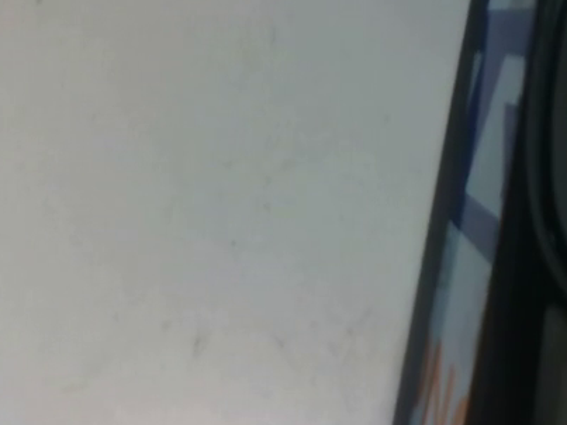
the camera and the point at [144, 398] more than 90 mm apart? Yes
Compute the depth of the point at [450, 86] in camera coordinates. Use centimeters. 16.9
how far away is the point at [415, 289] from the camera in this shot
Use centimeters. 17.5
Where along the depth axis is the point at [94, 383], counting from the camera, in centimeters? 17.8
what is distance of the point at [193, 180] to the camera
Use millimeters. 171
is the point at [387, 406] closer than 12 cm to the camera No
